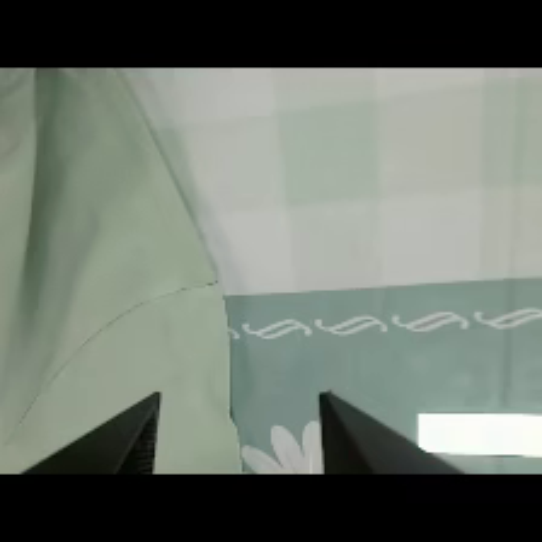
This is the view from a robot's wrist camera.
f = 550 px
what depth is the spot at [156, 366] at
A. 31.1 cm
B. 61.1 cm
A
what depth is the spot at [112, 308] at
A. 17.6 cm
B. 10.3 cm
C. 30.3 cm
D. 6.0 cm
C
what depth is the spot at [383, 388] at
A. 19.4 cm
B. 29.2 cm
B
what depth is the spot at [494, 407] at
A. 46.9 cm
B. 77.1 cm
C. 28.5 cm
C
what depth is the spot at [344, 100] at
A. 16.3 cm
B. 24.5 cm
B
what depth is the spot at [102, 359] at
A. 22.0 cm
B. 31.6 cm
B
